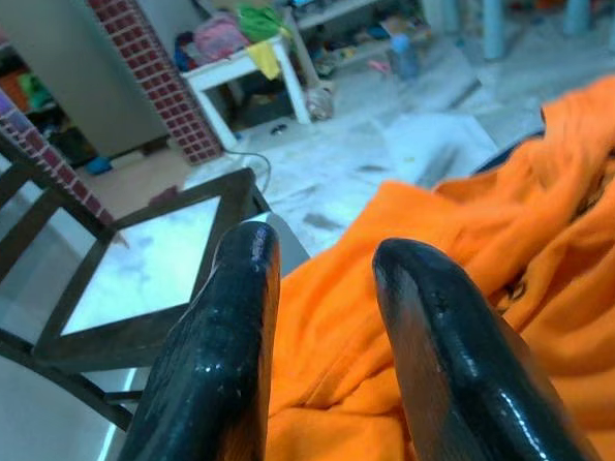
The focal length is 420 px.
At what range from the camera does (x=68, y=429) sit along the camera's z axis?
0.889 metres

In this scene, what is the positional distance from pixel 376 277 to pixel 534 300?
0.216 ft

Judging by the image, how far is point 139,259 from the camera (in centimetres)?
81.7

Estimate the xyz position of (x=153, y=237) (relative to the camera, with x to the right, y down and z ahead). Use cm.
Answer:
(-31.6, 1.4, 85.5)

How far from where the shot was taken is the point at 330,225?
1322mm

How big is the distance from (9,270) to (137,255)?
243 mm

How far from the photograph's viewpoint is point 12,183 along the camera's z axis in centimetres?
86.0

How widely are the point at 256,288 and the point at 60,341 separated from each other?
80.3cm

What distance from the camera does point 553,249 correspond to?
0.444 feet

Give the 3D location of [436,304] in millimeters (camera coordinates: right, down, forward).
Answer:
(21, 12, 69)

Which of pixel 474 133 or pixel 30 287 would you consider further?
pixel 474 133

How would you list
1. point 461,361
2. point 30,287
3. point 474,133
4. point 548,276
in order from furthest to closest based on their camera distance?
point 474,133 → point 30,287 → point 548,276 → point 461,361

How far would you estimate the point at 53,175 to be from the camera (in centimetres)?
100.9

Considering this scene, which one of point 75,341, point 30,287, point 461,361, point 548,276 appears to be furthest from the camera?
point 30,287

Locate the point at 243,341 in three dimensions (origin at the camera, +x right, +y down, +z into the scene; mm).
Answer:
(-9, 16, 60)

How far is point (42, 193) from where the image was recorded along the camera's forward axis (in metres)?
0.896

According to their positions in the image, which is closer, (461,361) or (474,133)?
(461,361)

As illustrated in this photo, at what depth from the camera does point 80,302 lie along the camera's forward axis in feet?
2.592

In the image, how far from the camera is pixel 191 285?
2.231 ft

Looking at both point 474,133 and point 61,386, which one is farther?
point 474,133

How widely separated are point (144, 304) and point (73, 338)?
143 mm

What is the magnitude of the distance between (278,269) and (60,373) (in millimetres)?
836

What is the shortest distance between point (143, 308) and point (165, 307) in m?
0.055
